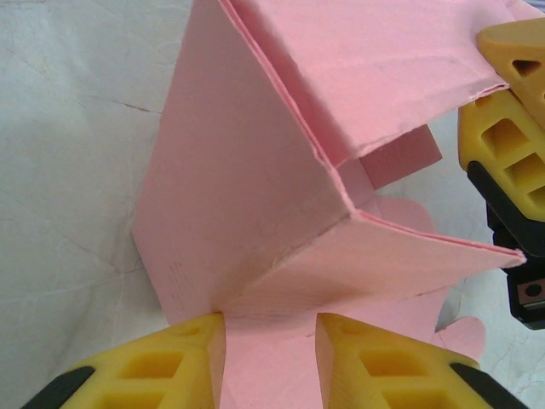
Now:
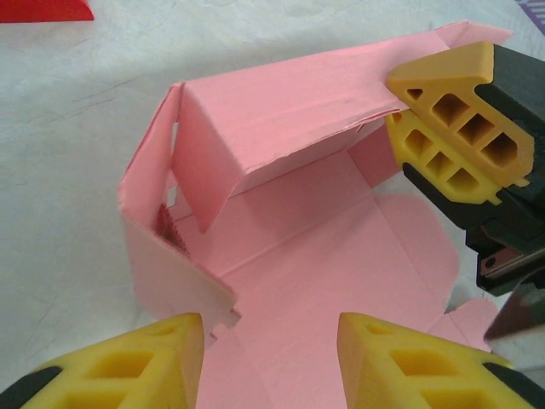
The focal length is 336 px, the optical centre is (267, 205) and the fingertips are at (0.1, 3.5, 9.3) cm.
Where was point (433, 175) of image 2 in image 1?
[510, 183]
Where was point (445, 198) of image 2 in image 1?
[520, 213]
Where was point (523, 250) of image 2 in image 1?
out of view
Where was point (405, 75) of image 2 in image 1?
[514, 39]
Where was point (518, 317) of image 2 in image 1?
out of view
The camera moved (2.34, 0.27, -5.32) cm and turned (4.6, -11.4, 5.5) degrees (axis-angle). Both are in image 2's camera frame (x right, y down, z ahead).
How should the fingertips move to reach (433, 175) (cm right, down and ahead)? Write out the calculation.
Match in image 1: (510, 183)
Lens distortion: small
Corrected for the turn = (510, 183) rotated by (-4.6, 11.4, -5.5) degrees = (626, 177)
Shift in x = 626 - 433 = 193 px
Pixels from centre = 626 - 267 = 359 px
Depth = (focal length * move right - pixels from centre * move ahead) / shift = (336 * 2.34 - 359 * (-5.32)) / 193 = (786.24 - (-1909.88)) / 193 = 2696.12 / 193 = 14.0 cm
Right of the camera = (x - centre x) * depth / focal length = (433 - 267) * 14.0 / 336 = 6.9 cm
Down from the camera = (y - centre y) * depth / focal length = (175 - 205) * 14.0 / 336 = -1.2 cm
From the fingertips = (right, down, depth) - fingertips = (6.9, -1.2, 14.0) - (0.1, 3.5, 9.3) = (6.8, -4.7, 4.7) cm
Between the fingers? no
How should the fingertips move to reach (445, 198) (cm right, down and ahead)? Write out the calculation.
Match in image 1: (520, 213)
Lens distortion: small
Corrected for the turn = (520, 213) rotated by (-4.6, 11.4, -5.5) degrees = (647, 212)
Shift in x = 647 - 445 = 202 px
Pixels from centre = 647 - 267 = 380 px
Depth = (focal length * move right - pixels from centre * move ahead) / shift = (336 * 2.34 - 380 * (-5.32)) / 202 = (786.24 - (-2021.6)) / 202 = 2807.84 / 202 = 13.9 cm
Right of the camera = (x - centre x) * depth / focal length = (445 - 267) * 13.9 / 336 = 7.4 cm
Down from the camera = (y - centre y) * depth / focal length = (198 - 205) * 13.9 / 336 = -0.3 cm
From the fingertips = (right, down, depth) - fingertips = (7.4, -0.3, 13.9) - (0.1, 3.5, 9.3) = (7.3, -3.8, 4.6) cm
Between the fingers? no
